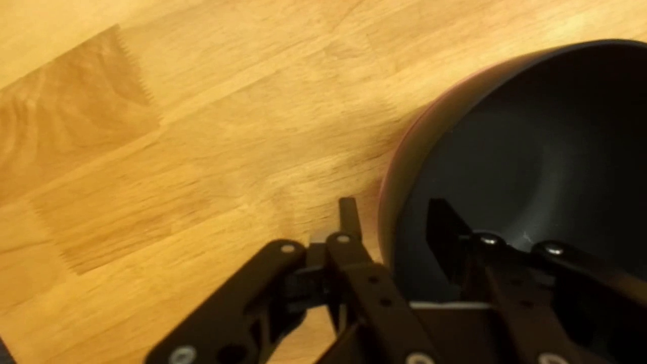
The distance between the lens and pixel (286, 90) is 25.7 centimeters.
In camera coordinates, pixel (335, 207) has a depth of 26.9 centimeters.
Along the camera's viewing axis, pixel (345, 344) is 8.4 centimeters out.
